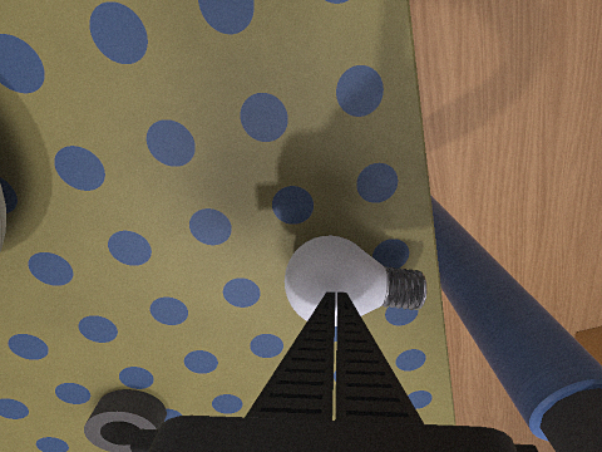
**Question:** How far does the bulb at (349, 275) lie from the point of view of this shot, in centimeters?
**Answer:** roughly 17.2 cm

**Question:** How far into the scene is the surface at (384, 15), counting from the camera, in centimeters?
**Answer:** roughly 15.9 cm

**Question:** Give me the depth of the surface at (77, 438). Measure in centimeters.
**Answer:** roughly 30.7 cm

